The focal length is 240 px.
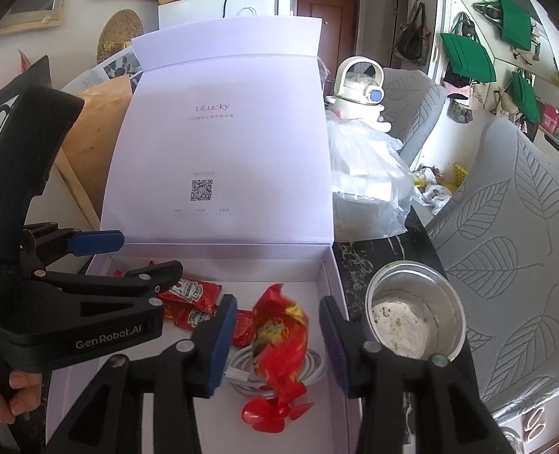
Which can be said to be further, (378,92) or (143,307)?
(378,92)

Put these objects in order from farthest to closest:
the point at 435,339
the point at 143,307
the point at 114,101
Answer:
1. the point at 114,101
2. the point at 435,339
3. the point at 143,307

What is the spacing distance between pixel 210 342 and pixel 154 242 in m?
0.142

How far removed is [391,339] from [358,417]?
0.106 metres

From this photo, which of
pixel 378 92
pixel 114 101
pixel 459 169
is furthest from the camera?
pixel 459 169

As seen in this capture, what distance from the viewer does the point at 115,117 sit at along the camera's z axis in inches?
8.22

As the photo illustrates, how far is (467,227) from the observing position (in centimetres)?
30.7

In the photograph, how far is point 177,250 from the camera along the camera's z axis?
0.193 metres

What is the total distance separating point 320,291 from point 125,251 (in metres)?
0.192

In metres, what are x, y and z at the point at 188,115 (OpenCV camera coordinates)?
(-0.092, -0.114, 0.207)

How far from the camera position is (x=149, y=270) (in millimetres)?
125

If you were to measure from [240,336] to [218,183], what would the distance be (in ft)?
0.429

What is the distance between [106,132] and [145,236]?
153 mm

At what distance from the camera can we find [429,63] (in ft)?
3.730

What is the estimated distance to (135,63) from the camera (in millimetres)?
388

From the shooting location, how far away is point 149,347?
16.9 centimetres

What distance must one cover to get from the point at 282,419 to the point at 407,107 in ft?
1.822

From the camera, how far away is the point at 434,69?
45.06 inches

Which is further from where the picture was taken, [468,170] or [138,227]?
[468,170]

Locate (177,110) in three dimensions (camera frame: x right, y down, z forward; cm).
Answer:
(-10.6, -12.4, 20.9)

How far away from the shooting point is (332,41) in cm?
275.7

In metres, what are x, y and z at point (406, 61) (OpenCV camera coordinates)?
(1.170, -1.554, 1.550)
